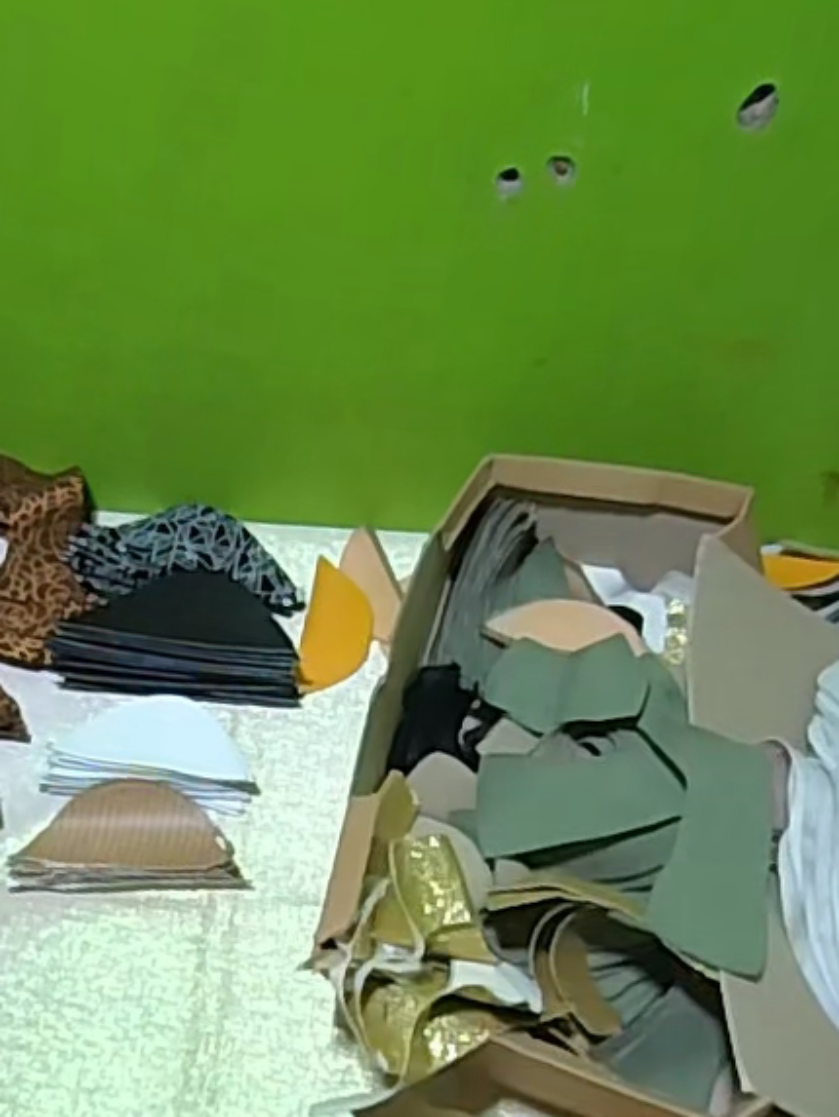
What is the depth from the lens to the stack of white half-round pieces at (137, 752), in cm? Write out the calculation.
Edge pixels: (44, 765), (260, 791)
Physical span across the line of sight ≈ 12.7 cm
Span in the image = √((260 − 44)² + (791 − 765)²) = 218 px
Focal length ≈ 1100 px
Depth = focal length × physical span ÷ span in the image = 1100 × 12.7 ÷ 218 = 64.1 cm
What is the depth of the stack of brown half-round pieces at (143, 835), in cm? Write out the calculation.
Edge pixels: (9, 858), (235, 856)
Physical span across the line of sight ≈ 12.6 cm
Span in the image = √((235 − 9)² + (858 − 856)²) = 226 px
Depth = focal length × physical span ÷ span in the image = 1100 × 12.6 ÷ 226 = 61.3 cm
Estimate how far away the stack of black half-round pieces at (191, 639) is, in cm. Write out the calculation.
Edge pixels: (52, 636), (298, 658)
Physical span across the line of sight ≈ 15.4 cm
Span in the image = √((298 − 52)² + (658 − 636)²) = 247 px
Depth = focal length × physical span ÷ span in the image = 1100 × 15.4 ÷ 247 = 68.6 cm
